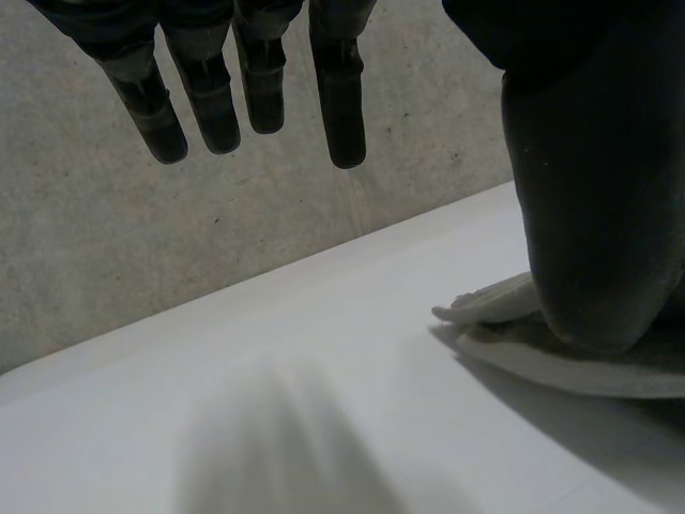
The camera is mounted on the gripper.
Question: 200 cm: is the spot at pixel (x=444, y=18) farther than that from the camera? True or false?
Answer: false

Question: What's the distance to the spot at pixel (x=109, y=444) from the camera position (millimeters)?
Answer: 283 mm

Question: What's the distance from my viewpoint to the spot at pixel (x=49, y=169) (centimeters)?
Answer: 53.8 cm

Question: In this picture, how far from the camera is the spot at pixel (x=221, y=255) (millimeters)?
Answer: 626 mm

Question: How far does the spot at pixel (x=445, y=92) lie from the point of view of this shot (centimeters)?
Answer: 71.0 cm

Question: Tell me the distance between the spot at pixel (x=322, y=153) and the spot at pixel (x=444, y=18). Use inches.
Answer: 12.1 in

